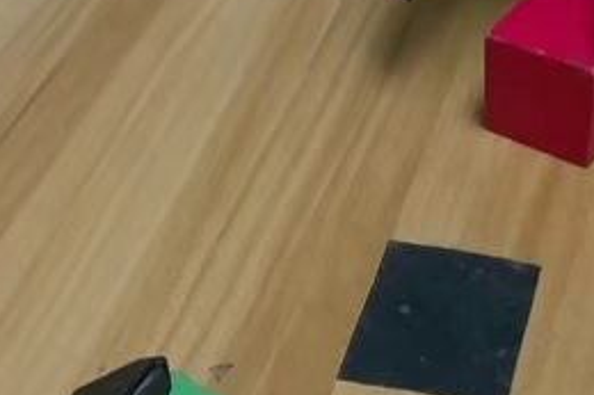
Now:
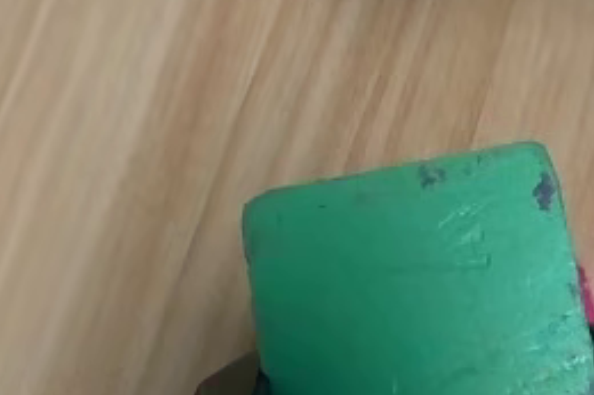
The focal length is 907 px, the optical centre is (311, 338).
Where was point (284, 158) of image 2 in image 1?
[290, 178]
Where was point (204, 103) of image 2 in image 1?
[236, 152]
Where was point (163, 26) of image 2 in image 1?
[211, 114]
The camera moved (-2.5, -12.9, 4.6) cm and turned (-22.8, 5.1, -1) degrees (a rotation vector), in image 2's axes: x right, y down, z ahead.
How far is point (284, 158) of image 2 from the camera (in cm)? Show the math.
In image 1: (290, 178)
Lens distortion: small
With the camera's turn undone = (290, 178) rotated by (22.8, -5.1, 1) degrees = (204, -251)
Shift in y = -251 - 158 = -409 px
Pixels from centre = -251 - 338 = -589 px
Depth = (focal length * move down - pixels from centre * move ahead) / shift = (907 * (-12.9) - (-589) * 4.6) / (-409) = (-11700.3 - (-2709.4)) / (-409) = -8990.9 / (-409) = 22.0 cm
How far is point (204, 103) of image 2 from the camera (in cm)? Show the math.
In image 1: (236, 152)
Lens distortion: small
With the camera's turn undone = (236, 152) rotated by (22.8, -5.1, 1) degrees = (138, -291)
Shift in y = -291 - 103 = -394 px
Pixels from centre = -291 - 338 = -629 px
Depth = (focal length * move down - pixels from centre * move ahead) / shift = (907 * (-12.9) - (-629) * 4.6) / (-394) = (-11700.3 - (-2893.4)) / (-394) = -8806.9 / (-394) = 22.4 cm
